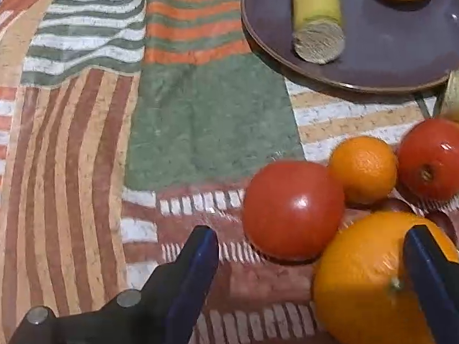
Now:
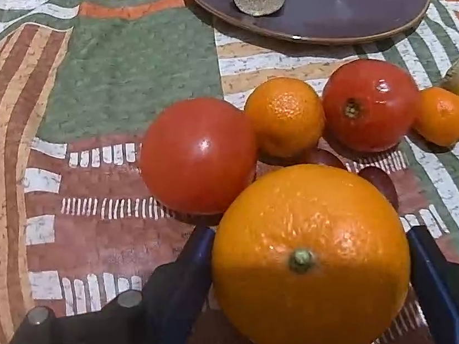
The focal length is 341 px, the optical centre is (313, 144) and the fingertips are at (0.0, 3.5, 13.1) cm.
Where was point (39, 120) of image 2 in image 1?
[123, 169]
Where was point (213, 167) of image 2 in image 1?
[310, 221]
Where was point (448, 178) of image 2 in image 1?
out of view
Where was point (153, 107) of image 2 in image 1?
[237, 157]
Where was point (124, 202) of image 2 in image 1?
[220, 246]
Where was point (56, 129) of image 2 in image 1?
[142, 177]
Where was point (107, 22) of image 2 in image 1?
[177, 69]
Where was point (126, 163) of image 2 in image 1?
[217, 211]
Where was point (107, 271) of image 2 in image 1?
[213, 309]
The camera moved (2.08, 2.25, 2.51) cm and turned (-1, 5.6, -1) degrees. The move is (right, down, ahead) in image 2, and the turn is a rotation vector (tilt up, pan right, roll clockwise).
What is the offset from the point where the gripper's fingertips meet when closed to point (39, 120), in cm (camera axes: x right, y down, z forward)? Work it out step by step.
Match in image 1: (123, 169)
Lens distortion: too large to triangulate
Depth by eye ≈ 14.1 cm
Right of the camera ≈ -14.9 cm
Down from the camera ≈ -1.3 cm
Offset = (right, down, depth) − fingertips = (-14.9, -1.3, 14.1) − (0.0, 3.5, 13.1) = (-14.9, -4.8, 1.0) cm
Would closing now pinch that exact spot? no
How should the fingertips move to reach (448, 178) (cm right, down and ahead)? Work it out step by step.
Match in image 1: out of view, so can't triangulate
Depth by eye ≈ 16.5 cm
Right of the camera ≈ 6.9 cm
Down from the camera ≈ 1.8 cm
Offset = (right, down, depth) − fingertips = (6.9, 1.8, 16.5) − (0.0, 3.5, 13.1) = (6.9, -1.7, 3.4) cm
Would closing now pinch that exact spot? no
